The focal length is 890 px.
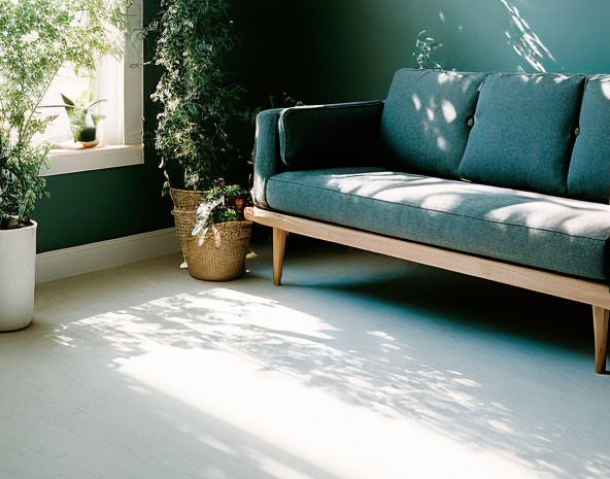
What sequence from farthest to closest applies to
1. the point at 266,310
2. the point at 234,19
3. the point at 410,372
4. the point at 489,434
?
the point at 234,19
the point at 266,310
the point at 410,372
the point at 489,434

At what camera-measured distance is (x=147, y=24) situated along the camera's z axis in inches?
170

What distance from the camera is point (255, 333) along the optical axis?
3.36 metres

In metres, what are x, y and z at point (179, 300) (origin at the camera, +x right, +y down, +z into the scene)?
(-0.53, 0.26, 3.79)

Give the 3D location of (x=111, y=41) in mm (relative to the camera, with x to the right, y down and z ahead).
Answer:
(-895, -916, 4093)

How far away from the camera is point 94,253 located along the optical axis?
4.24 meters

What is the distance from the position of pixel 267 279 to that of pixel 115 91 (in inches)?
46.3

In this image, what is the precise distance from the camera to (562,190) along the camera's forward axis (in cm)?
352

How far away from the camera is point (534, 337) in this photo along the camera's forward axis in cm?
337

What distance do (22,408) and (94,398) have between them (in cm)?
21

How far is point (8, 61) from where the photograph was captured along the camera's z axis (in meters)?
3.24

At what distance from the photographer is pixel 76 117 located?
4.14 metres

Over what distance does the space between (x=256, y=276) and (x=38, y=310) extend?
1.03m

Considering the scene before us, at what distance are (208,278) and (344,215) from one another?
0.81m

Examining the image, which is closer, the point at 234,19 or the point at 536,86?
the point at 536,86

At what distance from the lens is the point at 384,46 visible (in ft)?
15.2

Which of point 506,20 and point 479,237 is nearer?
point 479,237

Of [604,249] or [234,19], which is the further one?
[234,19]

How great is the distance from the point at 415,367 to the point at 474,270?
0.44 metres

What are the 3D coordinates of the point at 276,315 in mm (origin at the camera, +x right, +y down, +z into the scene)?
(-113, 303, 3587)

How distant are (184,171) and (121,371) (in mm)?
1528

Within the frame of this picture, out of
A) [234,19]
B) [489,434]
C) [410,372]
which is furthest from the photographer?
[234,19]

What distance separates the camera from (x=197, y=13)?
155 inches
